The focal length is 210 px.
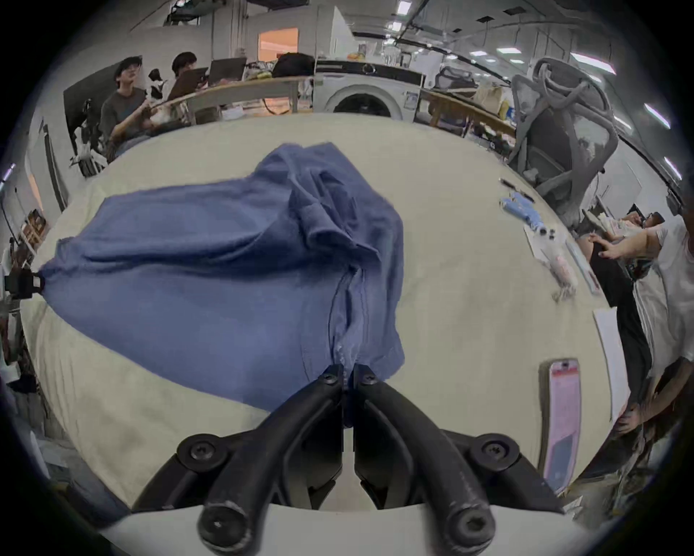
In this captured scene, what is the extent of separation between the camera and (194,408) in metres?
0.097

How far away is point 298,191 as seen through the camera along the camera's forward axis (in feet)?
0.583

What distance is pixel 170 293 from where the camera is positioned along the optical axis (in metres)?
0.135

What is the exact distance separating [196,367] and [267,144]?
44.2cm

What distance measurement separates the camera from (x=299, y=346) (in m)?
0.128

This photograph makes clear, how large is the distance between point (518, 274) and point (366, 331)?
0.700 feet

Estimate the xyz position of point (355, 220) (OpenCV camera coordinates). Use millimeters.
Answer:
(8, -51, 178)

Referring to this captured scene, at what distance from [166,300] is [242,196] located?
0.138 meters

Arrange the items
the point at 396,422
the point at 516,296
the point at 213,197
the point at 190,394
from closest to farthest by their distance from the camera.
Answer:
the point at 396,422 < the point at 190,394 < the point at 516,296 < the point at 213,197

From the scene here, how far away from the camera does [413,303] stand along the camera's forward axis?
16.3cm

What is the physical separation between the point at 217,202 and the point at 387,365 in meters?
0.246

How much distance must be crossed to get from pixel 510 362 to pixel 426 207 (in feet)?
0.686

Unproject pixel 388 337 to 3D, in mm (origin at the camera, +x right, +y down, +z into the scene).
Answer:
(29, 42, 138)

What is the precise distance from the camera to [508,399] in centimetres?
11.5

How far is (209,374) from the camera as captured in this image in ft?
0.362

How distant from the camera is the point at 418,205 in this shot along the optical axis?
0.254 meters

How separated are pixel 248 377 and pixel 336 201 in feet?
0.538

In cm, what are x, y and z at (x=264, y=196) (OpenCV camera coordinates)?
(-8.7, -8.6, 19.5)

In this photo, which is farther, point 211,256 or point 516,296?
point 516,296

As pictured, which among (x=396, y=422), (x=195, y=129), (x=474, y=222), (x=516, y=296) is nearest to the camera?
(x=396, y=422)

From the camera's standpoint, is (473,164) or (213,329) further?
(473,164)

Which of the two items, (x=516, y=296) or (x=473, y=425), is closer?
(x=473, y=425)

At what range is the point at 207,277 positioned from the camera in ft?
0.487
